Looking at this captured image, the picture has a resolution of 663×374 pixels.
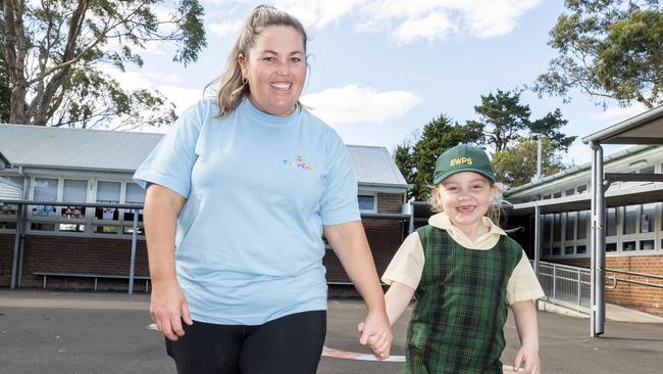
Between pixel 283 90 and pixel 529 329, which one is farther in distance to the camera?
pixel 529 329

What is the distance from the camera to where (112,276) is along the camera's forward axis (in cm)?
1953

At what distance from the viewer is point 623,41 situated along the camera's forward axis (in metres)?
25.2

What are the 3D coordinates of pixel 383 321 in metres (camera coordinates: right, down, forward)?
(0.18, 0.48, 2.39)

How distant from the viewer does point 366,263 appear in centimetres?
245

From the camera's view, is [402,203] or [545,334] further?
[402,203]

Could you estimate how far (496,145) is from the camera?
2258 inches

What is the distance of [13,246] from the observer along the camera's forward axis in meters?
19.8

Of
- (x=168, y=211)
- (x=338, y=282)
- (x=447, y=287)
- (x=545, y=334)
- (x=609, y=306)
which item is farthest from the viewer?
(x=338, y=282)

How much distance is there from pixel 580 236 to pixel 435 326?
1856 centimetres

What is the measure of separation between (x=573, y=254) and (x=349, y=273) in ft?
63.4

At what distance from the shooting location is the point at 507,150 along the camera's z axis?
4978 cm

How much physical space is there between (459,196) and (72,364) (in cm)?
536

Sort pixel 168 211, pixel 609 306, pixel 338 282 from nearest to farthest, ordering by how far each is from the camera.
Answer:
1. pixel 168 211
2. pixel 609 306
3. pixel 338 282

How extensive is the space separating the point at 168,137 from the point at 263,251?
0.52m

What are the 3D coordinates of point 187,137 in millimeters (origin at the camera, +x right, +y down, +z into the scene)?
(-490, -168, 2279)

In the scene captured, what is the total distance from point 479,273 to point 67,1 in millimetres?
30290

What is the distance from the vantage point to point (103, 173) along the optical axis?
20.0 meters

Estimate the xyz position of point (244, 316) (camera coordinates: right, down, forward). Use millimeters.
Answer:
(-282, 417, 2174)

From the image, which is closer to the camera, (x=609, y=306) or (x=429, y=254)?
(x=429, y=254)

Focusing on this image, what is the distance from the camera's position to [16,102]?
2931 centimetres

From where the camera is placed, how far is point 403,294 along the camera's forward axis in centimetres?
280

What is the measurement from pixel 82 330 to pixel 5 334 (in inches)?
40.1
